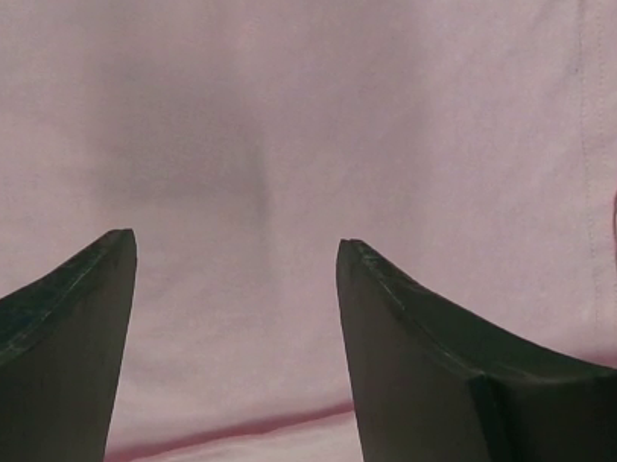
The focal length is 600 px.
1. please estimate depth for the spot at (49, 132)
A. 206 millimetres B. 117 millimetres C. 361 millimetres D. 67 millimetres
A
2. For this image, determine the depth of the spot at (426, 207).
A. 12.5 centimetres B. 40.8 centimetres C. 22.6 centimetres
C
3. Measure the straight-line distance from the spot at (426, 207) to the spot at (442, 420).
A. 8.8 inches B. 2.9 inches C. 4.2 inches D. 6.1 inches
D
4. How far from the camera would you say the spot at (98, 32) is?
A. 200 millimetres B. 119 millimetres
A
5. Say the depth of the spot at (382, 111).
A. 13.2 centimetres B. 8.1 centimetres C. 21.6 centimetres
C
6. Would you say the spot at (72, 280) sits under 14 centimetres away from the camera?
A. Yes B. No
A
